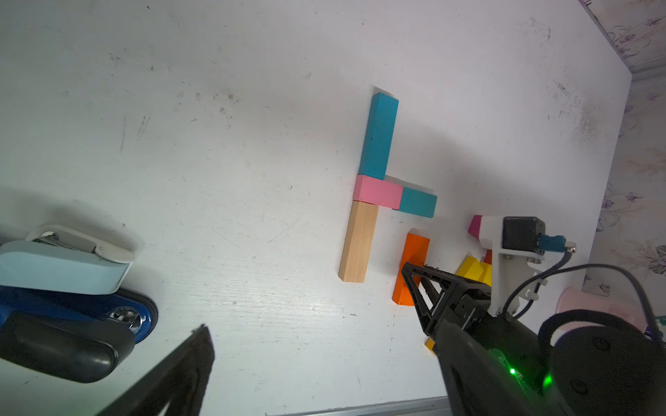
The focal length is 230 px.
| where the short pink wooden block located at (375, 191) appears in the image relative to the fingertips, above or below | Above |
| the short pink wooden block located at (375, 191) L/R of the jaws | Right |
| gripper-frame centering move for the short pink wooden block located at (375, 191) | 0.054m to the right, 0.023m down |
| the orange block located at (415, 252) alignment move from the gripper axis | 0.118m to the right, 0.111m down |
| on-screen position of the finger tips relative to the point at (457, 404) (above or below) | Above |
